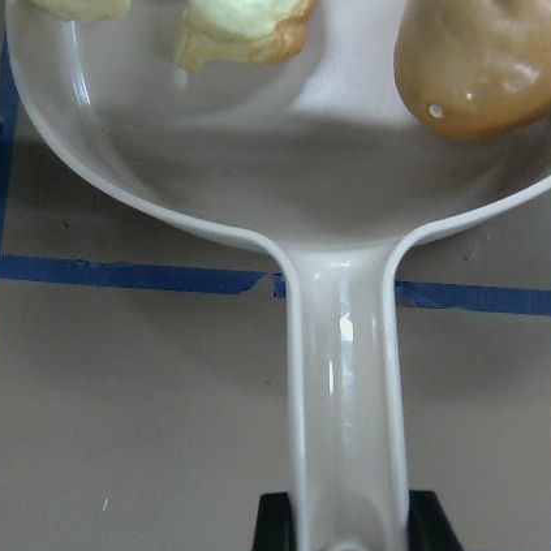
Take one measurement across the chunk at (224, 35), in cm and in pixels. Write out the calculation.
Actual span ≈ 4.8 cm
Edge pixels: (179, 35), (306, 35)
Span in pixels = 306 − 179 = 127 px
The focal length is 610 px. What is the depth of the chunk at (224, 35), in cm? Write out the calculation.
Depth = focal length × actual span / span in pixels = 610 × 4.8 / 127 = 23.1 cm
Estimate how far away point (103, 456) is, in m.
0.24
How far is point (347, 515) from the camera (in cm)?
15.0
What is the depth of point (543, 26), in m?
0.19
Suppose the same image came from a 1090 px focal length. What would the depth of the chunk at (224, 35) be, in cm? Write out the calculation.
Depth = focal length × actual span / span in pixels = 1090 × 4.8 / 127 = 41.2 cm
